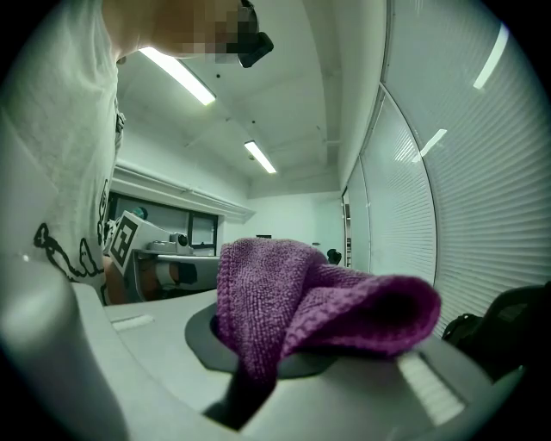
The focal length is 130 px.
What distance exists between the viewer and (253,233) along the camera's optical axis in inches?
184.04

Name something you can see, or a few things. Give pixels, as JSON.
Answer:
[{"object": "cloth", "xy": [301, 293]}]

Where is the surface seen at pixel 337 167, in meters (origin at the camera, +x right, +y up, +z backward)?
(2.082, 1.522, -3.679)

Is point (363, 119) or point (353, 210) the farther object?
point (353, 210)

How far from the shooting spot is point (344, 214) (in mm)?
3530

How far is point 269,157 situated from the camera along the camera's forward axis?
362.4 cm

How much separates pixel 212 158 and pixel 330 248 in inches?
168.49

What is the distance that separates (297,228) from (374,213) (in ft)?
9.194

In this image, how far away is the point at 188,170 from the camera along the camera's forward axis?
2632mm

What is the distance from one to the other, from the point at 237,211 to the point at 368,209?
152.84 inches

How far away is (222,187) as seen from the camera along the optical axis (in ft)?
12.212

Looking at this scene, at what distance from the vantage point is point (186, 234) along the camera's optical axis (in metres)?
3.093

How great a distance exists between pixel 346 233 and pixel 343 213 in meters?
0.614

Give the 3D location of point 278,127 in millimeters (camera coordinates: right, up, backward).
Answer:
(155, 1920, -2516)

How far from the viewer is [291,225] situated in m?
4.195

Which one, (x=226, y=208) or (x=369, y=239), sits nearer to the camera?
(x=369, y=239)

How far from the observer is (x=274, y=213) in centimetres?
447.7

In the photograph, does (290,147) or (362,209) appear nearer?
(362,209)
